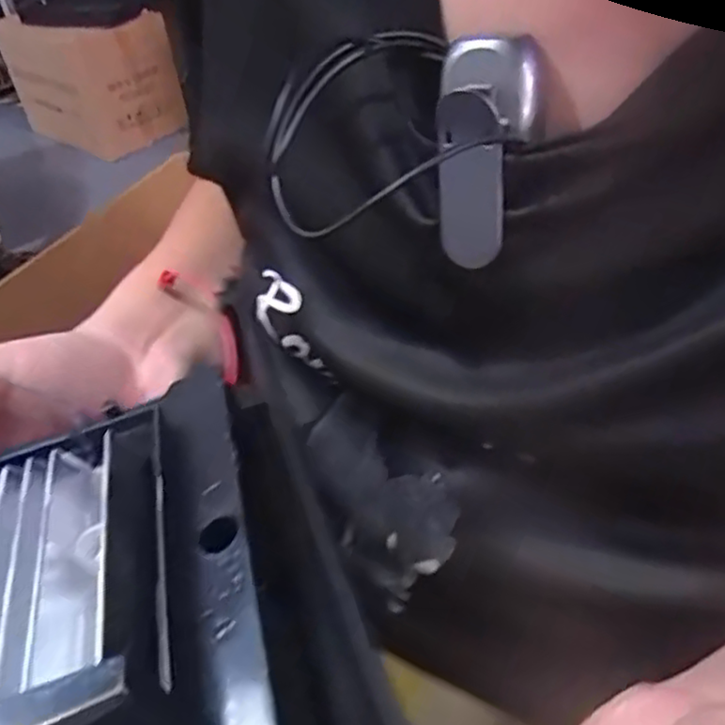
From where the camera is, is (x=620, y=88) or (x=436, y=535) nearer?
(x=620, y=88)

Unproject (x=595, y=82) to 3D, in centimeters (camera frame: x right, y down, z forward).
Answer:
(5.7, -6.8, 16.6)

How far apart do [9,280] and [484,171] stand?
776 millimetres

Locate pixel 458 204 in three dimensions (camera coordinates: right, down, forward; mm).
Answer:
(25, -41, 178)

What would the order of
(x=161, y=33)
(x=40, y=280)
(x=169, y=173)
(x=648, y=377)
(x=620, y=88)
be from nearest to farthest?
(x=620, y=88) < (x=648, y=377) < (x=40, y=280) < (x=169, y=173) < (x=161, y=33)

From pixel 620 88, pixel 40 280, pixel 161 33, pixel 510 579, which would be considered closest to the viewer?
pixel 620 88

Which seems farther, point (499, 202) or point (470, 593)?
point (470, 593)

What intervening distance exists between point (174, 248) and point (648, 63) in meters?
0.267

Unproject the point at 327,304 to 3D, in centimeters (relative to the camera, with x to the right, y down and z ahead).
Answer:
(-1.3, -2.1, 25.3)

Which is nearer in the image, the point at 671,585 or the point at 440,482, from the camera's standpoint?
the point at 671,585

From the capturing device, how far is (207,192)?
1.355ft

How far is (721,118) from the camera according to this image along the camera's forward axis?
157 mm

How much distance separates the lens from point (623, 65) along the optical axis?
161 millimetres

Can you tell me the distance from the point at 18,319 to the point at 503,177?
78.2 centimetres

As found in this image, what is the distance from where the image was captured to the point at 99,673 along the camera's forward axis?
116 mm

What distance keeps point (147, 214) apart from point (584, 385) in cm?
89.1

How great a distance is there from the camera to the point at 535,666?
0.241 metres

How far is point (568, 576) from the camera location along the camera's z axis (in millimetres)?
241

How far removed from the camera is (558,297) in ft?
0.605

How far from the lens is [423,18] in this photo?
18.1 cm

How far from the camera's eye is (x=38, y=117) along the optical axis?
2469 millimetres

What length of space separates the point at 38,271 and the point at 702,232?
2.713 feet
